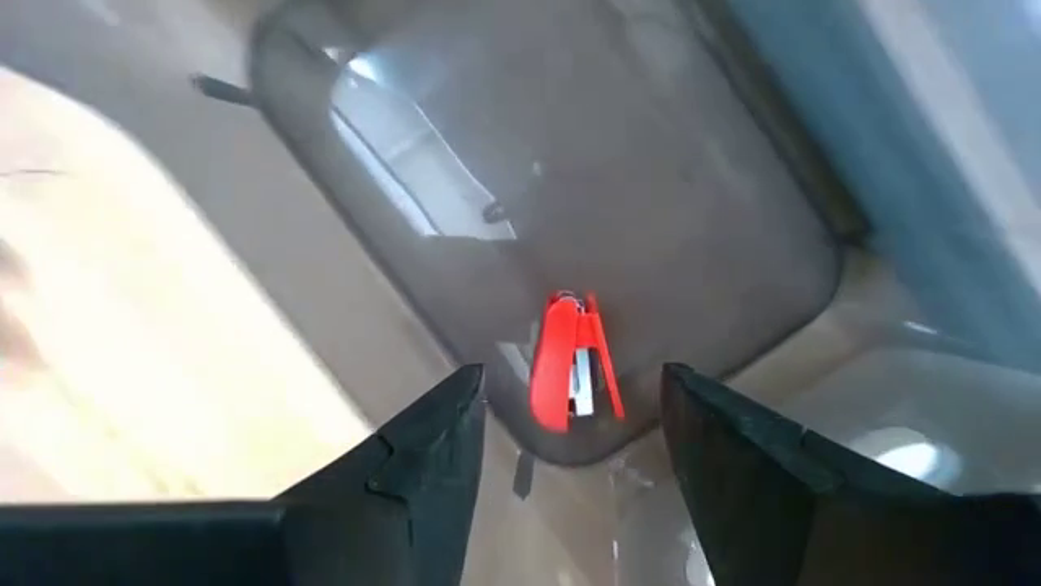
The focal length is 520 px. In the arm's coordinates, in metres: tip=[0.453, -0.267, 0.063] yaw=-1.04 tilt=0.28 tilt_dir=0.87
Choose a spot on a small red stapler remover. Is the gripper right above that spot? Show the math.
Small red stapler remover: pixel (573, 336)
Going straight down, the gripper lands at: (579, 349)
Error right in the picture ≈ -0.002 m
Error up in the picture ≈ 0.003 m
Picture right, in the arm's axes = (cos(yaw), sin(yaw)) = (cos(-1.04), sin(-1.04)) = (0.506, -0.862)
Picture up, in the arm's axes = (-sin(yaw), cos(yaw)) = (0.862, 0.506)
Move = error right * picture right + error up * picture up = -0.002 * (0.506, -0.862) + 0.003 * (0.862, 0.506) = (0.002, 0.003) m
New position = tip + move = (0.453, -0.267) + (0.002, 0.003) = (0.455, -0.264) m
Length of the move = sqrt(0.002^2 + 0.003^2) = 0.004 m
Lined up (within 0.02 m)? 0.004 < 0.02, so yes
